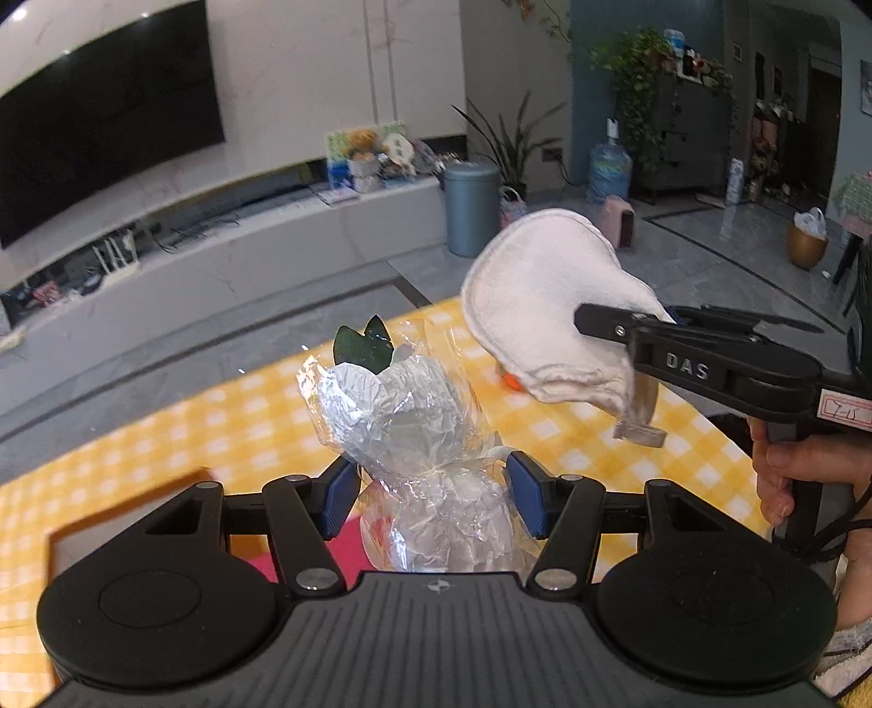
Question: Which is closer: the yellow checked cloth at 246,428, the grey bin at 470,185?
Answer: The yellow checked cloth is in front.

